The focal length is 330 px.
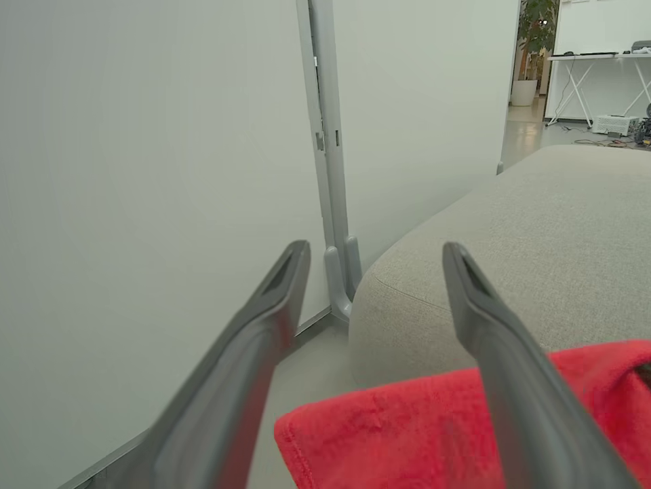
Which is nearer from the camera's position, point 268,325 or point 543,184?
point 268,325

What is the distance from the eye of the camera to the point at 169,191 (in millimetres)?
518

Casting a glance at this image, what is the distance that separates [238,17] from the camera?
50.4 centimetres

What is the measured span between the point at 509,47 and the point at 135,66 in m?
1.26

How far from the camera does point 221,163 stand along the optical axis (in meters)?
0.56

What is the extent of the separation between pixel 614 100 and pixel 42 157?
4145mm

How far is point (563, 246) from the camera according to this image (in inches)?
16.86

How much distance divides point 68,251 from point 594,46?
166.06 inches

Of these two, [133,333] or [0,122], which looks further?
[133,333]

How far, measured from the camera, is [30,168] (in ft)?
1.33

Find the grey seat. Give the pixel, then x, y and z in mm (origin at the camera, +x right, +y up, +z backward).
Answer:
(576, 238), at (370, 9, -443)

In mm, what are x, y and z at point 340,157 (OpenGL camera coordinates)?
(33, 195, -732)

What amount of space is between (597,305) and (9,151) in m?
0.68

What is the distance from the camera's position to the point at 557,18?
297.2cm

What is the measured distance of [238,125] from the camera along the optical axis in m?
0.56

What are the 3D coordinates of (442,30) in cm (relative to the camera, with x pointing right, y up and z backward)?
(31.7, 58.6, -84.2)

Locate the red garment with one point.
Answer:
(420,427)

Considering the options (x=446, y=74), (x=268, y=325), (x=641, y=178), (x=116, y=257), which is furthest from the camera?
(x=446, y=74)

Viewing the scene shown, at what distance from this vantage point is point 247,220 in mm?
622
